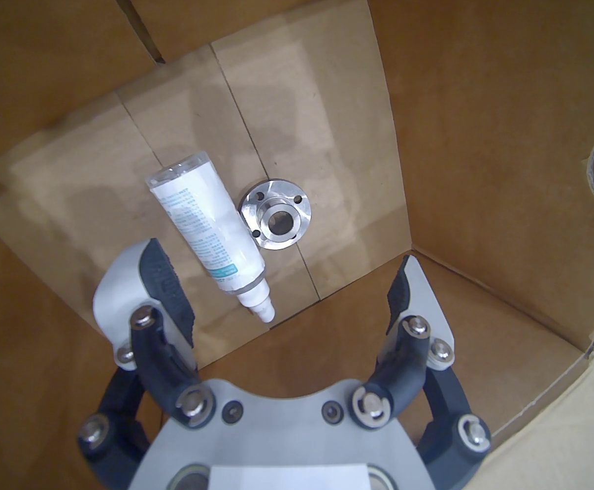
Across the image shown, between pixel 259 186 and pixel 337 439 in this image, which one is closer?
pixel 337 439

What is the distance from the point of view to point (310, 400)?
61 millimetres

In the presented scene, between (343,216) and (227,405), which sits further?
(343,216)

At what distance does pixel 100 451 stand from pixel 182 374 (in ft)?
0.095

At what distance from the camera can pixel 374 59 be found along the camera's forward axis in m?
0.206

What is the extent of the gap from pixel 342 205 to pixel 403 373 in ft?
0.662

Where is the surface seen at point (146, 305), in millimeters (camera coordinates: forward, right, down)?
(81, -54, 22)

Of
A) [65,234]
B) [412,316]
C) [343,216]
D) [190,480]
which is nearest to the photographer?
[190,480]

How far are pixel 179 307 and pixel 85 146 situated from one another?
6.22 inches

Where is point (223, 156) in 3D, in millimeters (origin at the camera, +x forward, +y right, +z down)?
(195, -62, -74)

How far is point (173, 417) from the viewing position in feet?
0.186

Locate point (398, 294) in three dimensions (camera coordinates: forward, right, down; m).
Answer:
(0.108, 0.046, 0.022)

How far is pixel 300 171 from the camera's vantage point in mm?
224

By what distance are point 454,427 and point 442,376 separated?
0.053 ft

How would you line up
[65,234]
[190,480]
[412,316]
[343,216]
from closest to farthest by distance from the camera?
[190,480] < [412,316] < [65,234] < [343,216]

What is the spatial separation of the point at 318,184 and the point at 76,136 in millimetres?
199

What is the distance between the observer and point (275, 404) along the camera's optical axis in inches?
2.35

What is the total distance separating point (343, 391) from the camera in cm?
6.3

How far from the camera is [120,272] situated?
8.7 cm

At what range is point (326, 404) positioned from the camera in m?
0.061

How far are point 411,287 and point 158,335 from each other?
9.9 cm

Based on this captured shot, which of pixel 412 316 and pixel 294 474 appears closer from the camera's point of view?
pixel 294 474

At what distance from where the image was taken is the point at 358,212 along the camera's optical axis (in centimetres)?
26.4
